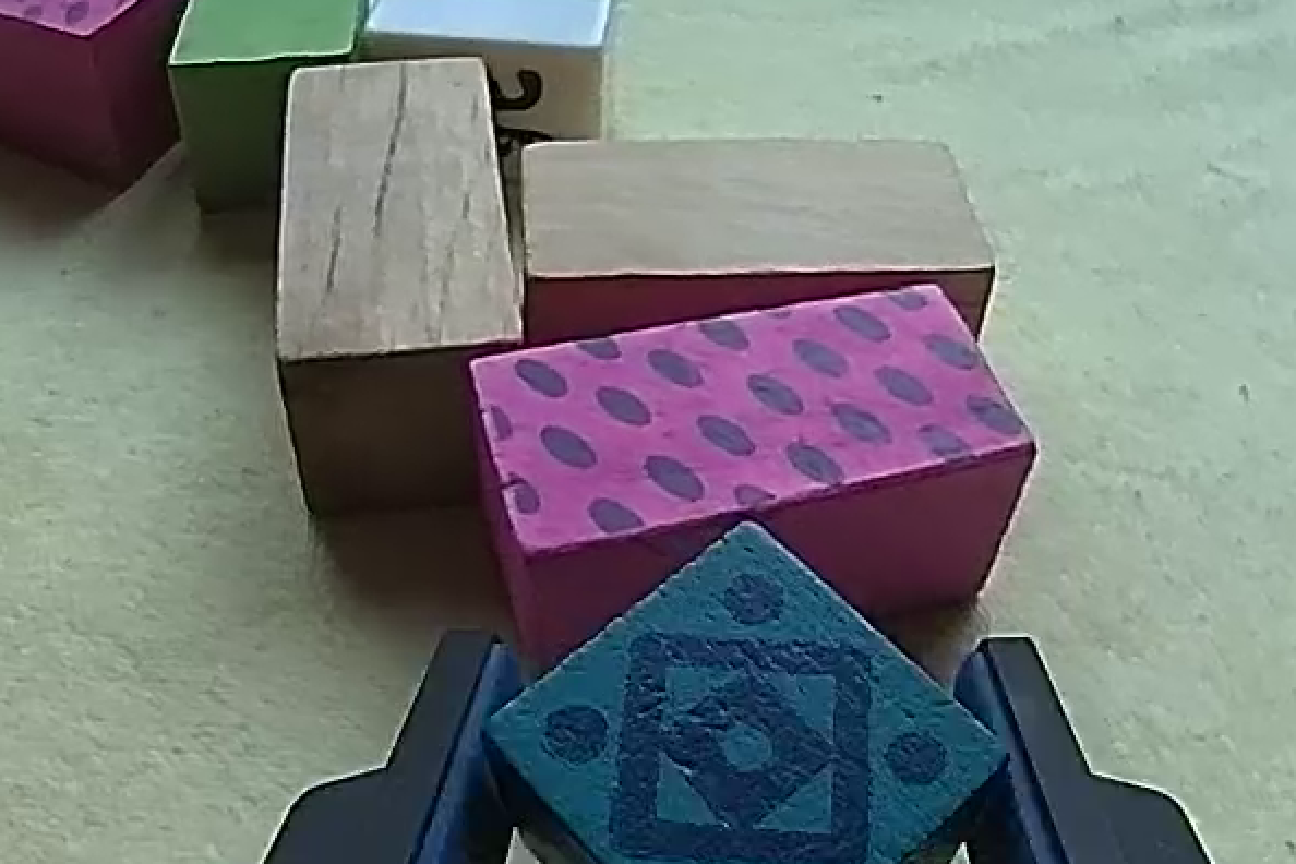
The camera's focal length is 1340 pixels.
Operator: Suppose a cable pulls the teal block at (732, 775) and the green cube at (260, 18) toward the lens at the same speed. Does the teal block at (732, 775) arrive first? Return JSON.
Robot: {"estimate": "yes"}
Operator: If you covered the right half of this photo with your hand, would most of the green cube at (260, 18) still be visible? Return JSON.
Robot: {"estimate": "yes"}
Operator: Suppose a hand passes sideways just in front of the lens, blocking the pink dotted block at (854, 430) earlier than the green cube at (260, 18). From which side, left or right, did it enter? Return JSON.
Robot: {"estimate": "right"}
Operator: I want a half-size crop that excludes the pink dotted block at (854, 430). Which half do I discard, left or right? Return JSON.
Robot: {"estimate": "right"}
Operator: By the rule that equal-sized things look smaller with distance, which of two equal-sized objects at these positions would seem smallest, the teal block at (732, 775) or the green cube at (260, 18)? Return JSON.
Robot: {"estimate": "the green cube"}
